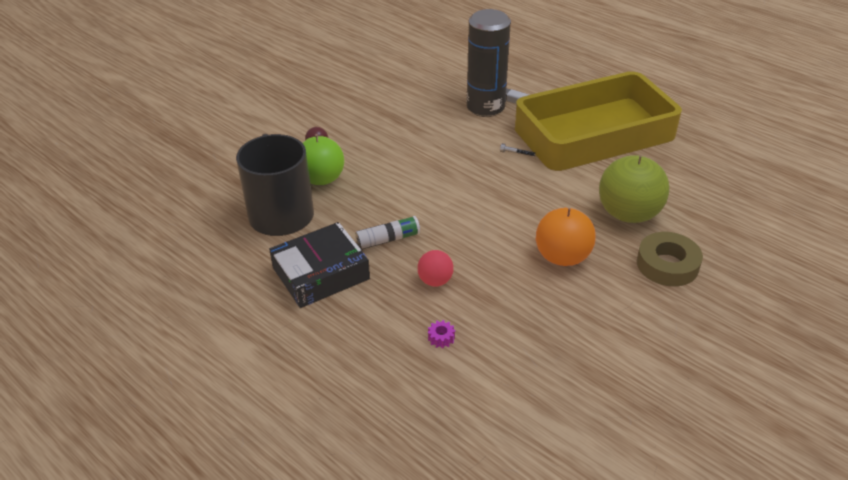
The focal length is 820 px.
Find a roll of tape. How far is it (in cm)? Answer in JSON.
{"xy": [665, 268], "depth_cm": 85.7}
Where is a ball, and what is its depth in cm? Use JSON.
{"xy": [435, 268], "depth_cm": 84.2}
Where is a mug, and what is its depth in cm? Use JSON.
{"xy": [278, 192], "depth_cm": 89.0}
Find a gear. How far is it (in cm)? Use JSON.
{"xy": [441, 330], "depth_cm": 81.6}
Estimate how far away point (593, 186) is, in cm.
99.1
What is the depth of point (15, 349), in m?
0.811
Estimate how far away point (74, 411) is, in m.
0.754
